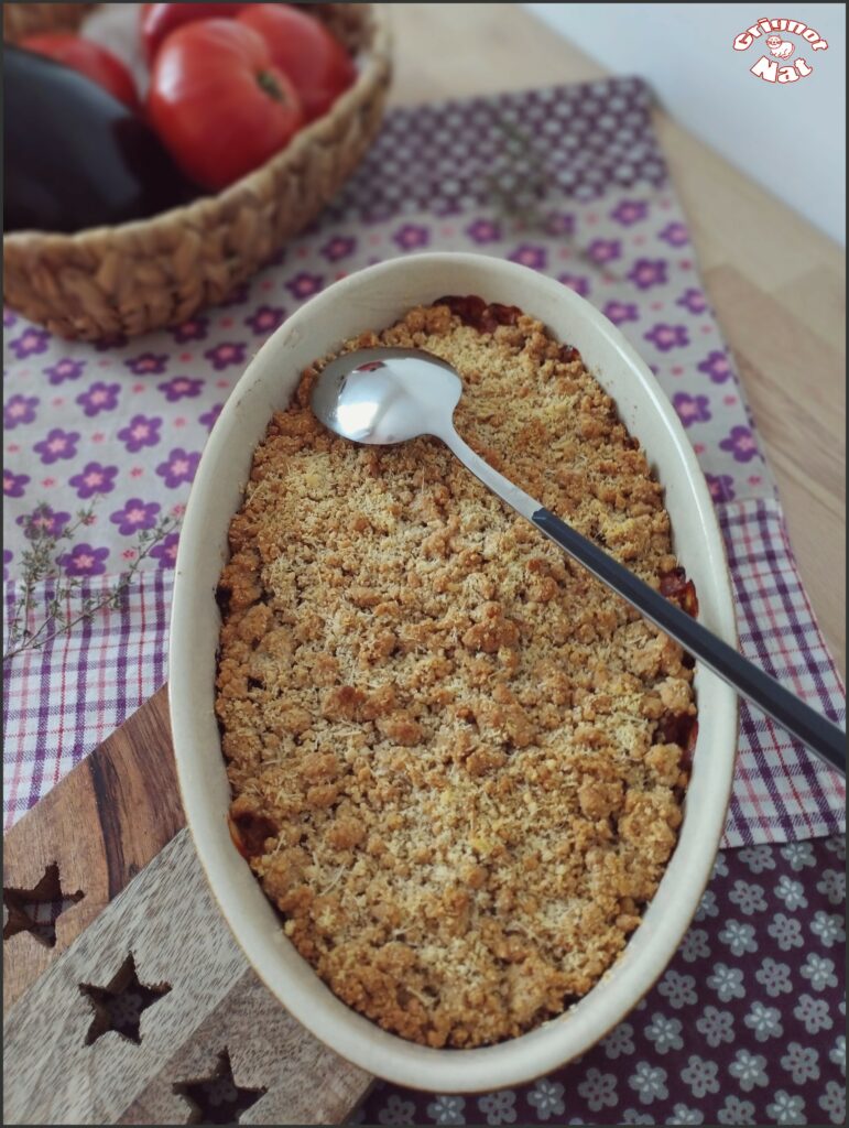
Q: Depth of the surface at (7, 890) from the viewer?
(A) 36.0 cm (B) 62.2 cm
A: (B) 62.2 cm
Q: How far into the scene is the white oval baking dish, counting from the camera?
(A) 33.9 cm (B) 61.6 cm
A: (B) 61.6 cm
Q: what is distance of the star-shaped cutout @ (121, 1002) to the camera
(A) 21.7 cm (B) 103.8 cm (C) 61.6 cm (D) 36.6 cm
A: (C) 61.6 cm
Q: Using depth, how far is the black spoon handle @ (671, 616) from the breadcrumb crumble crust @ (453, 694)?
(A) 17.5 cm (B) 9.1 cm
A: (B) 9.1 cm
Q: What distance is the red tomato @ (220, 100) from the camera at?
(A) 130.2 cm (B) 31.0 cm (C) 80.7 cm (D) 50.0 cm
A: (C) 80.7 cm
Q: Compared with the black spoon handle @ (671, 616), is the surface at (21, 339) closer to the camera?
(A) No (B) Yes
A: (A) No
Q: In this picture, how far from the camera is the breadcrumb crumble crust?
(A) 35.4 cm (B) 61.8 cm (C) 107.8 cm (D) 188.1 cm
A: (B) 61.8 cm
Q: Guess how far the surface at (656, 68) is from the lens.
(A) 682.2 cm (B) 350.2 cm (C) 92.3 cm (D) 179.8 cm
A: (C) 92.3 cm
